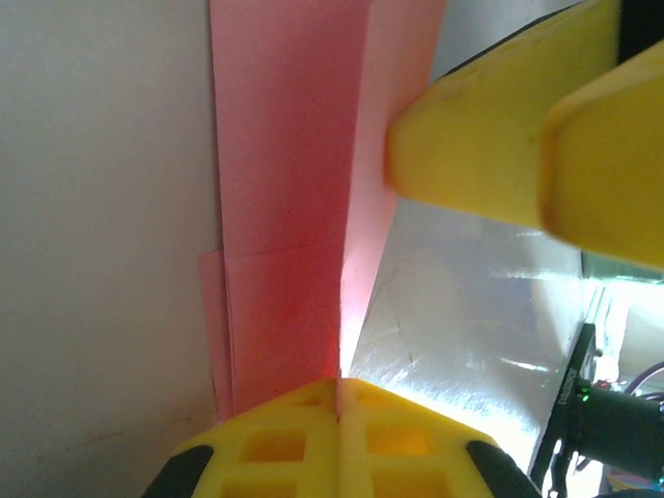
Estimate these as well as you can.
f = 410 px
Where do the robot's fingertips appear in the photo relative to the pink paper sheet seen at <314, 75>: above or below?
below

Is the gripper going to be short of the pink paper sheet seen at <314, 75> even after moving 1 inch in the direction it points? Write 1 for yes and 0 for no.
1

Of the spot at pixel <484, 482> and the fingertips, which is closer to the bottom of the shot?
the spot at pixel <484, 482>

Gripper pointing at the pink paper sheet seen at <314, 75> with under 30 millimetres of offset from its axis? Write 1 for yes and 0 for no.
0

